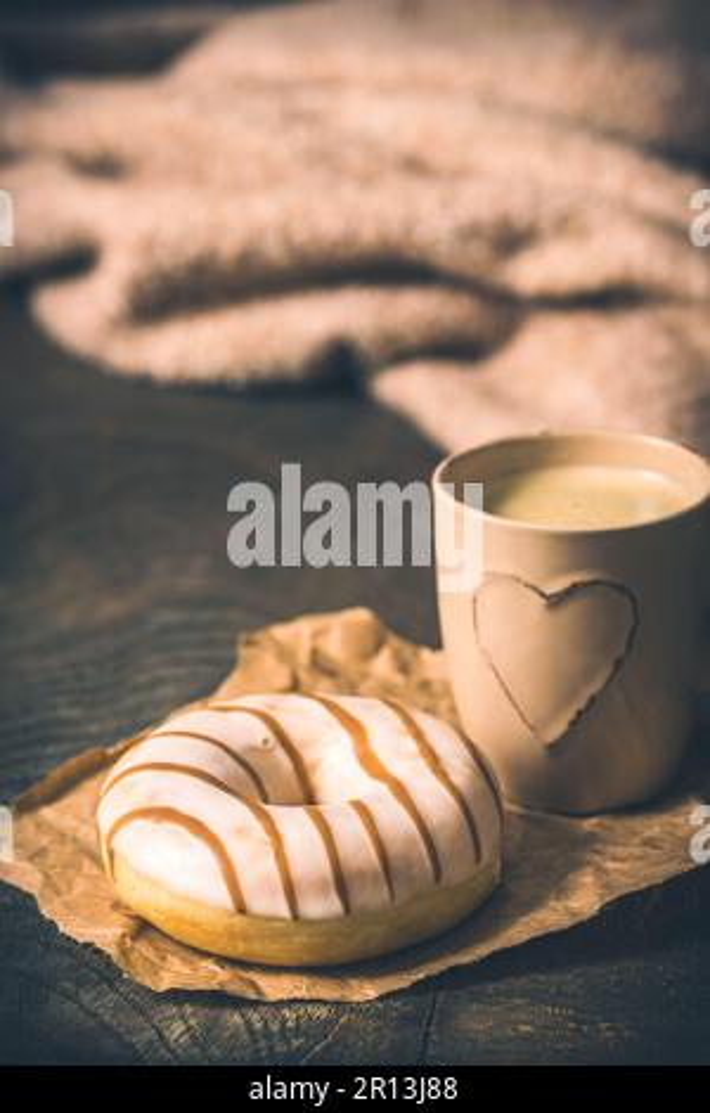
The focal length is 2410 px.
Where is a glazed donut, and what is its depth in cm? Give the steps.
Location: (301, 827)
Endpoints: (102, 827), (500, 827)
Apparent size = 500 - 102 = 398 px
True size ≈ 9.0 cm
Distance from the camera = focal length · true size / apparent size = 2410 · 9.0 / 398 = 54.5 cm
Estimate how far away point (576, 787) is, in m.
0.597
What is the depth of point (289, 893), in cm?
53.0
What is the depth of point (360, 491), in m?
0.772
